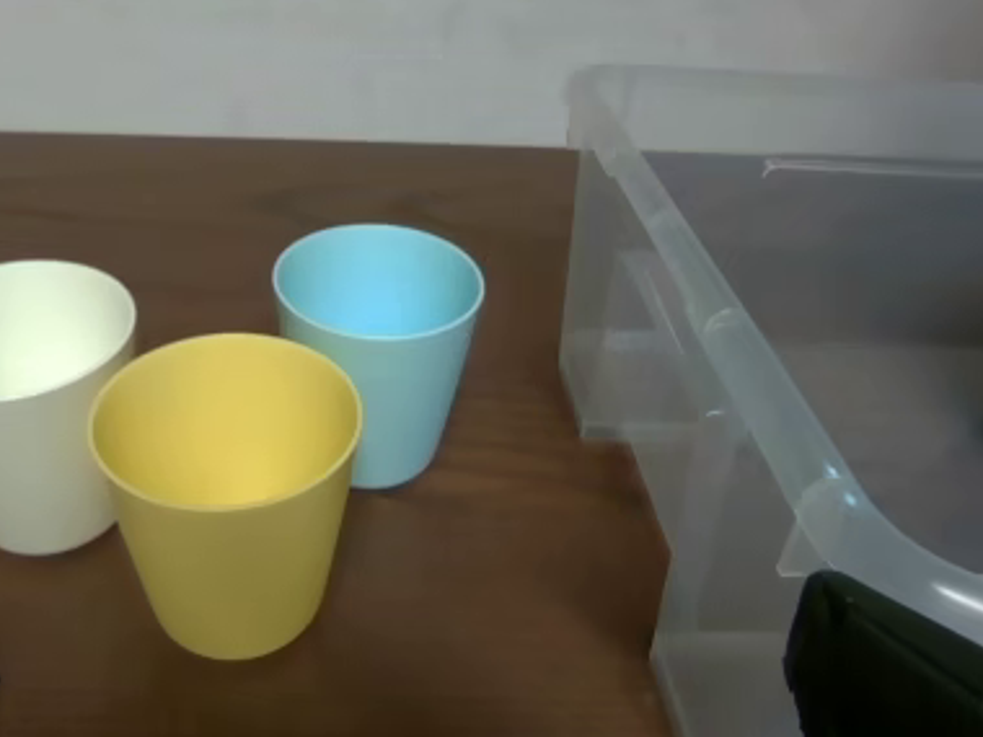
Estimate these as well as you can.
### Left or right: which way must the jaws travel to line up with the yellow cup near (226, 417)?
Left

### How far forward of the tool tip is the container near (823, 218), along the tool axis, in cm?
28.8 centimeters

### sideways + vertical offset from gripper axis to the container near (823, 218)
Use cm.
Right by 20.3 centimeters; down by 5.0 centimeters

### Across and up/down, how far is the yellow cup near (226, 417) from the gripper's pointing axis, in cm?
Left by 4.8 centimeters; down by 7.8 centimeters

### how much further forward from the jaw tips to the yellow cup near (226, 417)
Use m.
0.166 meters

